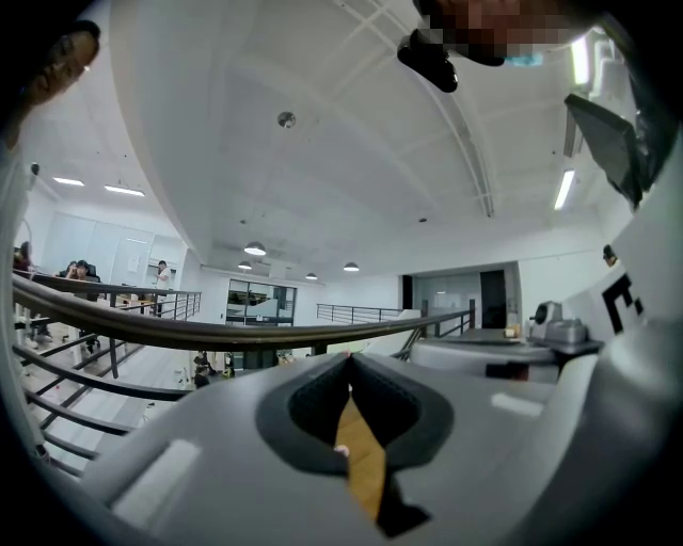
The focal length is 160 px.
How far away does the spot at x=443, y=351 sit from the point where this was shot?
3.6 inches.
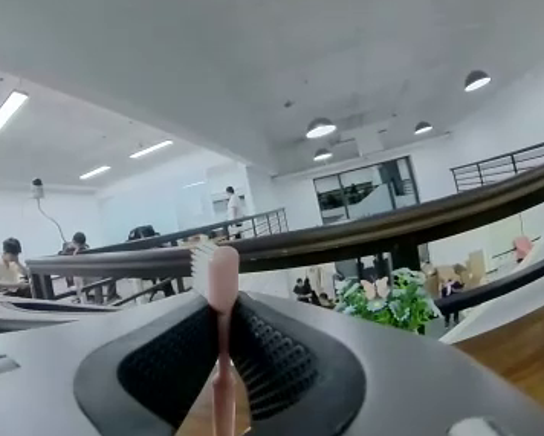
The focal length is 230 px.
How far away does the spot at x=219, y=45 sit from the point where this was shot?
100.9 inches.
